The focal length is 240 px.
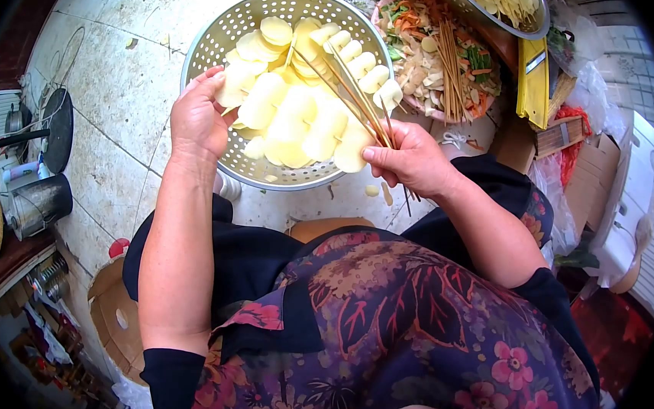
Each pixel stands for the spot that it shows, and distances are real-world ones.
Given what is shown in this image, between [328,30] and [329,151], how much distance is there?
23.6cm

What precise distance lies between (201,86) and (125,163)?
0.73 meters

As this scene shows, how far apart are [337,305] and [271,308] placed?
0.210ft

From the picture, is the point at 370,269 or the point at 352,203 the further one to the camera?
the point at 352,203

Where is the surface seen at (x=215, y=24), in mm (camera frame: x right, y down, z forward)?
(-168, -273, 248)

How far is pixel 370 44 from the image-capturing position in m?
0.33

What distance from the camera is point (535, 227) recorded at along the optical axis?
0.24m

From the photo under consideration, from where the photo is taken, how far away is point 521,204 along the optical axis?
0.852ft

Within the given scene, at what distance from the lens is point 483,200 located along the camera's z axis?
0.24m

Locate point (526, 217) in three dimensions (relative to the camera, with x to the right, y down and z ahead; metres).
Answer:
(0.292, 0.022, 0.252)

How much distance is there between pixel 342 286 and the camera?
0.698 ft

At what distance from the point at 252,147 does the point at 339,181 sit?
34.8 centimetres

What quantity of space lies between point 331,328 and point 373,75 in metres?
0.37

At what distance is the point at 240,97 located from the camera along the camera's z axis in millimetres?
252

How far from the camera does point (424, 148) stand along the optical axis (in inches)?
9.21

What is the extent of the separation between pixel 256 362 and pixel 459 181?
11.05 inches

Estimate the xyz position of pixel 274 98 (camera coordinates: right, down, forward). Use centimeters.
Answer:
(-6.1, -12.3, 25.1)

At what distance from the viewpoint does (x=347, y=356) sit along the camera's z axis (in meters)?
0.17

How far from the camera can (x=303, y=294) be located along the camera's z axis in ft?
0.74

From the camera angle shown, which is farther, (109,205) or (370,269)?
(109,205)
